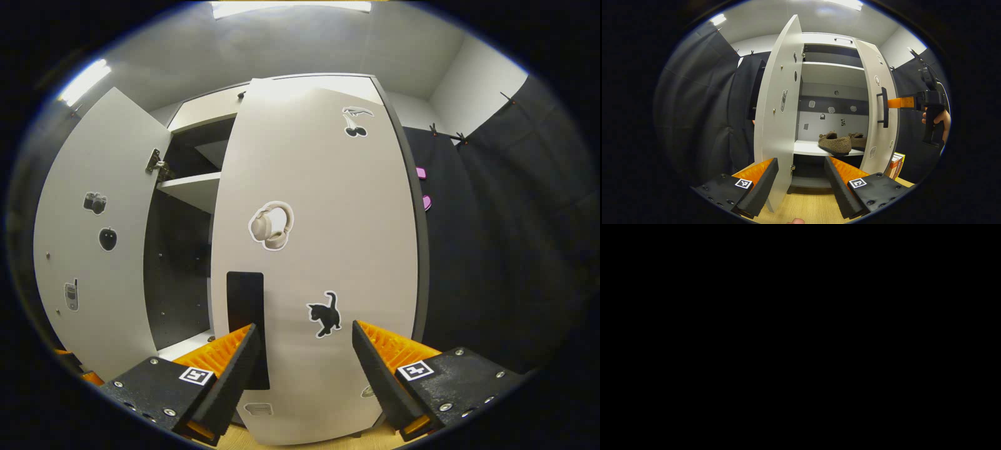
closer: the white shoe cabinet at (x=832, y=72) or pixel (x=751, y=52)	the white shoe cabinet at (x=832, y=72)
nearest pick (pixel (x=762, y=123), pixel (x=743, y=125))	pixel (x=762, y=123)
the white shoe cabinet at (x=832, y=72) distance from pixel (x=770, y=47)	96 cm
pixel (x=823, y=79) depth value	61 cm
